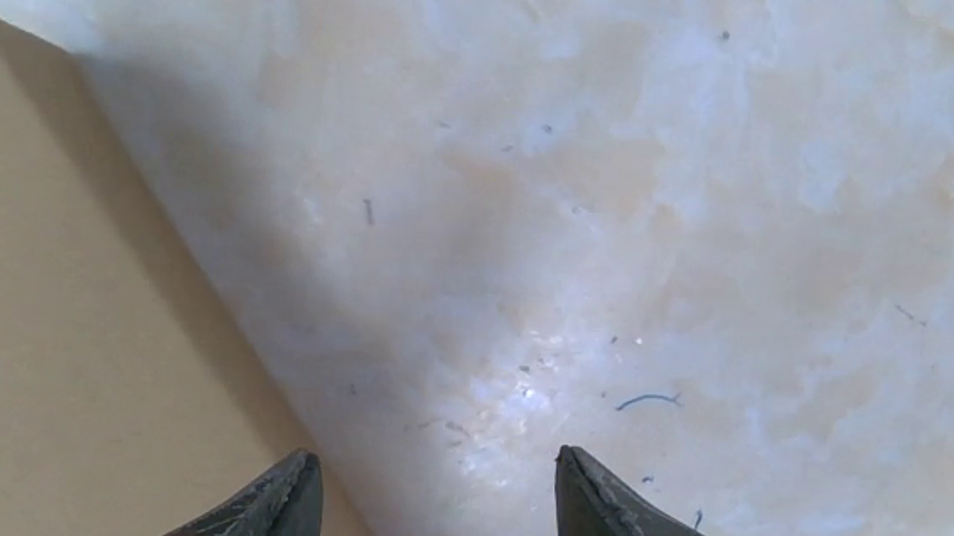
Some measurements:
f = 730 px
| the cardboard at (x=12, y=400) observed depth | 6 inches. |
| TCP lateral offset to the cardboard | 4 inches to the left. |
